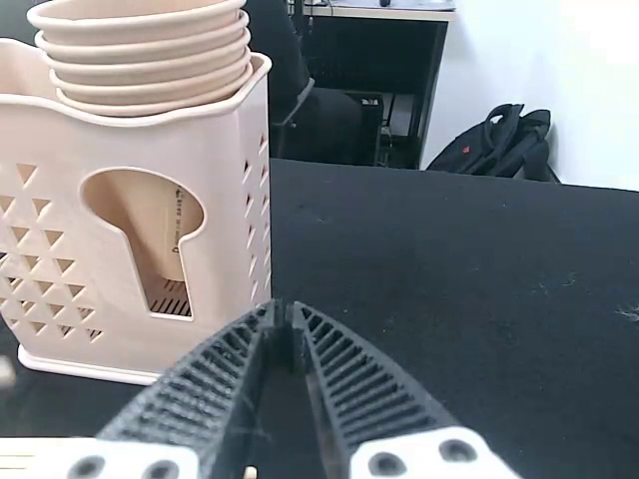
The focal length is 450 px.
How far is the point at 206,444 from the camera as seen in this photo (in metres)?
0.08

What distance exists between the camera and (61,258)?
0.20 m

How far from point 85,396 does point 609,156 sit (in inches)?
49.30

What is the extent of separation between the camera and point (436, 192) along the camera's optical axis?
419 millimetres

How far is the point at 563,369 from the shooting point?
0.25 meters

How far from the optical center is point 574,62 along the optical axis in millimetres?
1285

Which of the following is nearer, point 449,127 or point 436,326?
point 436,326

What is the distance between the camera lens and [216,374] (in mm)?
99

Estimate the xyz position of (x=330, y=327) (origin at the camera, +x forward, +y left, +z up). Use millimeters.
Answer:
(120, -5, -25)

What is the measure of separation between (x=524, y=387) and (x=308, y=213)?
21.2 cm

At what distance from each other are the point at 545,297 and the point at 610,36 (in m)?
1.15

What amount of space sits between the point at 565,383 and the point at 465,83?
5.413 feet

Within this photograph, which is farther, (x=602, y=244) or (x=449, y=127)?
(x=449, y=127)

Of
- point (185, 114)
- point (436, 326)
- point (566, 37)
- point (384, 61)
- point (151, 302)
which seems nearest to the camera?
point (185, 114)

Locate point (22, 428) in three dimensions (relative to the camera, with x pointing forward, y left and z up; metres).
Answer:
(0.224, 0.144, -0.096)

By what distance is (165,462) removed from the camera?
0.07m

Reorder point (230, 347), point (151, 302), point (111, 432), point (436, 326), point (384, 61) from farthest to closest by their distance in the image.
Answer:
point (384, 61) → point (436, 326) → point (151, 302) → point (230, 347) → point (111, 432)

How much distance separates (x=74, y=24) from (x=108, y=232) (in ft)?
0.27

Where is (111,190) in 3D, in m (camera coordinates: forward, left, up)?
(0.190, 0.084, 0.018)

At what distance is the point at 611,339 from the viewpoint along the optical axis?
273mm

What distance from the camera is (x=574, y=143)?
1274 millimetres

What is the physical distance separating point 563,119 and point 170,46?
57.07 inches

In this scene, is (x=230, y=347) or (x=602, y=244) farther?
(x=602, y=244)
